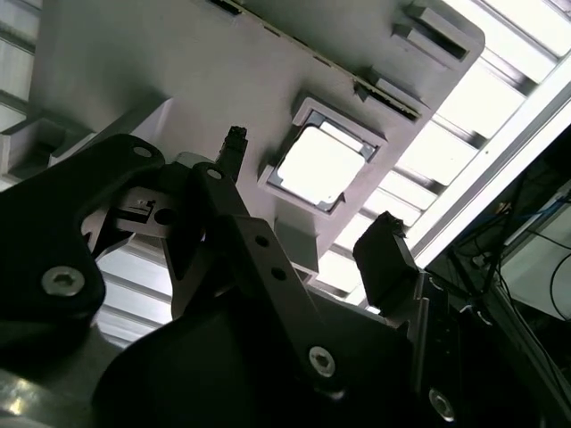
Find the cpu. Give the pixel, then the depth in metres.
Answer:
[321, 164], 0.215 metres

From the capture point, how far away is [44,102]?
213 millimetres

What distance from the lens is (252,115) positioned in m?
0.215

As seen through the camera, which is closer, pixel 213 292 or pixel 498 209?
pixel 213 292

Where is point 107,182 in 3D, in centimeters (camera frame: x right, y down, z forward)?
(-4.3, -0.7, 8.6)

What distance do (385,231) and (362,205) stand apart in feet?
0.354

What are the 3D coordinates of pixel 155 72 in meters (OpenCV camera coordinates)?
(-0.074, -0.080, 0.202)

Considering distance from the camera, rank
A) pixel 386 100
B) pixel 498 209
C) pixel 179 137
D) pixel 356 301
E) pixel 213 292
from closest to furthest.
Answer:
pixel 213 292
pixel 386 100
pixel 179 137
pixel 356 301
pixel 498 209

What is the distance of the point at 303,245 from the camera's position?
247mm

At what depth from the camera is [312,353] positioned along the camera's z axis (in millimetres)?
64

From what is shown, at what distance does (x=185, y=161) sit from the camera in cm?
11.7

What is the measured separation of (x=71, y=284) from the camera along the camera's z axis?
6.0 cm

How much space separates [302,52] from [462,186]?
0.475 ft

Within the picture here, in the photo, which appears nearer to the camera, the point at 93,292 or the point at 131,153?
the point at 93,292

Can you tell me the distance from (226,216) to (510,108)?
209mm

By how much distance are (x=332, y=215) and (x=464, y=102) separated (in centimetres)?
10.7

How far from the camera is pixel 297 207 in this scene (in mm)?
250

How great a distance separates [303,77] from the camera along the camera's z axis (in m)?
0.202
